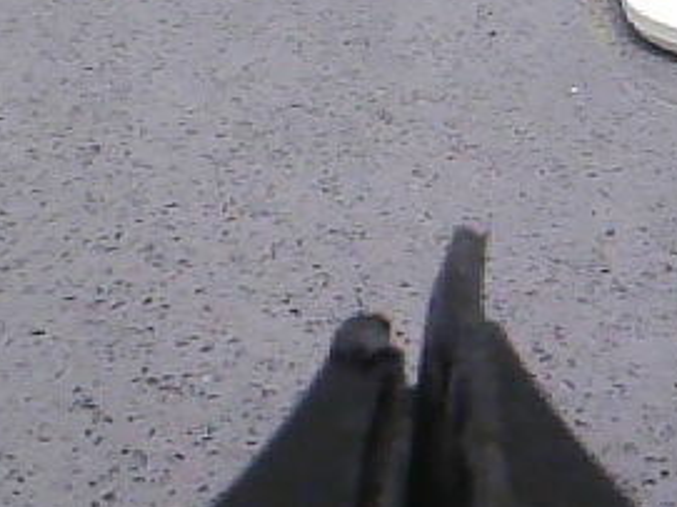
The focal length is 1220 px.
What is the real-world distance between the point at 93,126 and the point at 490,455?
0.926 ft

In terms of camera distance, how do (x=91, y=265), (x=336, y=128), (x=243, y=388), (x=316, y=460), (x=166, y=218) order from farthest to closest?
(x=336, y=128), (x=166, y=218), (x=91, y=265), (x=243, y=388), (x=316, y=460)

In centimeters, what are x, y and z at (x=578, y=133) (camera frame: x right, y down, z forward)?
(7.3, -3.6, 36.9)

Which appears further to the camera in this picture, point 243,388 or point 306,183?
point 306,183

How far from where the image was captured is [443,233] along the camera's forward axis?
313mm

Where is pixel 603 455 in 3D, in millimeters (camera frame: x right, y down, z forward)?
(52, 39, 242)

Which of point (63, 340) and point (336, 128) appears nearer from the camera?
point (63, 340)

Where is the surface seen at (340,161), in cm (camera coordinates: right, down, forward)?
(0.1, -2.6, 34.5)

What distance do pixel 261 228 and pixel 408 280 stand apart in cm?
4.3

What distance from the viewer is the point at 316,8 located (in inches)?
17.89

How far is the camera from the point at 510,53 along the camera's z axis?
1.393 feet

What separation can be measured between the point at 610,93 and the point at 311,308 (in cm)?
16.5

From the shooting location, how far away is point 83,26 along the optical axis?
42.5 cm

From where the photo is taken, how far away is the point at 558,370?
0.264 metres

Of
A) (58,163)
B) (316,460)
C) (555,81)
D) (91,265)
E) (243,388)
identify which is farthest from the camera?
(555,81)

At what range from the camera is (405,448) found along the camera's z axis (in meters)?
0.108

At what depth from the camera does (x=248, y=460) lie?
0.237 meters

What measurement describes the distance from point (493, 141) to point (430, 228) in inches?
2.26

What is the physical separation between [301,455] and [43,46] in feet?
1.108

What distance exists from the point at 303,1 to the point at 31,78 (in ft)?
0.396

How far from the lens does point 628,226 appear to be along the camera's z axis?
321mm

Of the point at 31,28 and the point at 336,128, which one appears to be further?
the point at 31,28

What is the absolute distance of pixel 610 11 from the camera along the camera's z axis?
472mm
